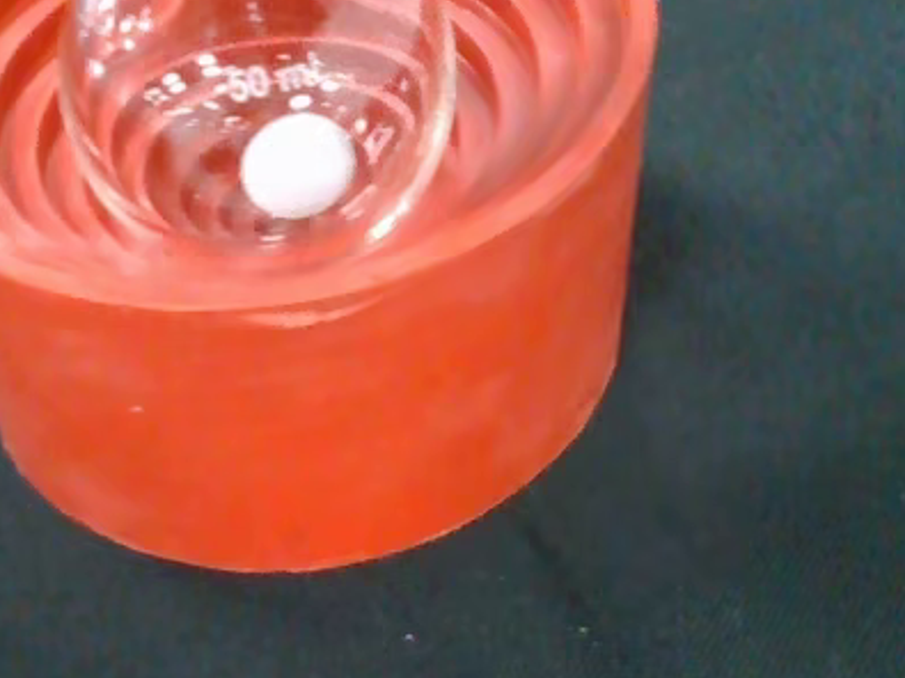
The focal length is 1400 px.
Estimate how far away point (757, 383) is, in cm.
18.9
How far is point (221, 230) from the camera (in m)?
0.161
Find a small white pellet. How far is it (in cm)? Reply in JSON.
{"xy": [298, 163], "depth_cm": 15.6}
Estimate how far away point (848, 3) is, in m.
0.237
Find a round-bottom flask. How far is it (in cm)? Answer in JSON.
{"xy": [262, 72], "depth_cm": 15.6}
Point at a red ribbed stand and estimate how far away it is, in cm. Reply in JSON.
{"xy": [266, 347], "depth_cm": 14.5}
